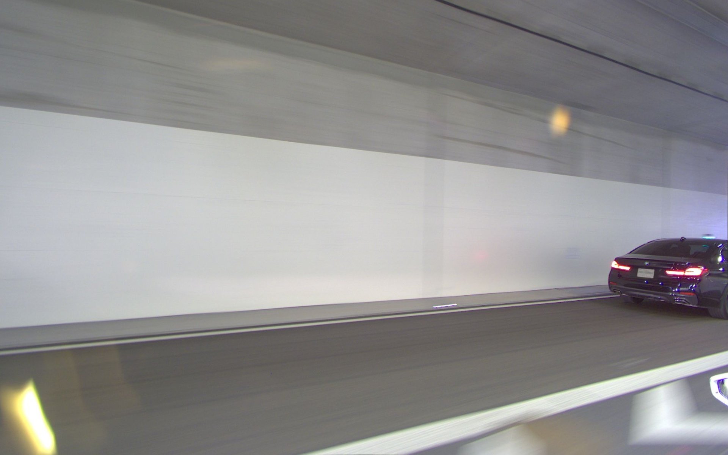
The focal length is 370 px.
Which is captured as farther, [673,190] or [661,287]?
[673,190]

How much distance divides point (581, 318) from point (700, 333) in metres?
1.64

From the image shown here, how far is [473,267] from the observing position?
8904 millimetres

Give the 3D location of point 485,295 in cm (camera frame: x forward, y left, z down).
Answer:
(893, -284, 150)

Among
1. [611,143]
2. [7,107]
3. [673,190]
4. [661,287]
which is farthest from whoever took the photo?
[673,190]

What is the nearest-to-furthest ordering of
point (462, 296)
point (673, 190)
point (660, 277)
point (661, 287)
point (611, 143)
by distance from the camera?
point (661, 287) → point (660, 277) → point (462, 296) → point (611, 143) → point (673, 190)

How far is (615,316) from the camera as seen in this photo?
7.00m

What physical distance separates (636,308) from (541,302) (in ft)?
5.91

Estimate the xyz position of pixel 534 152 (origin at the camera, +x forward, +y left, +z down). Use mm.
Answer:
(9860, -4419, -1976)

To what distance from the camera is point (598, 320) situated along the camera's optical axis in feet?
21.7

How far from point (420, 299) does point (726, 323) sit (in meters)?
5.12

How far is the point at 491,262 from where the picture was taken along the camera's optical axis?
919 centimetres

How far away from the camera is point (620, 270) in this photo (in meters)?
7.23

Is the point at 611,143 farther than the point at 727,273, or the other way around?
the point at 611,143

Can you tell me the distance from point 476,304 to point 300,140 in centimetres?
475

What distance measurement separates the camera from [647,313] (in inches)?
280

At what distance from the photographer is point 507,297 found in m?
8.64

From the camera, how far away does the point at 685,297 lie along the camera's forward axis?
6485 mm

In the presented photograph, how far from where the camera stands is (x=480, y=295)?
8886 millimetres

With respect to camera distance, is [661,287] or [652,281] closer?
[661,287]

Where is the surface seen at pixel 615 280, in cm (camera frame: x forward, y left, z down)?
(725, -484, 94)

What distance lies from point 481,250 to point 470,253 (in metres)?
0.34

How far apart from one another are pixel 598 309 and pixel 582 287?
3.06 metres
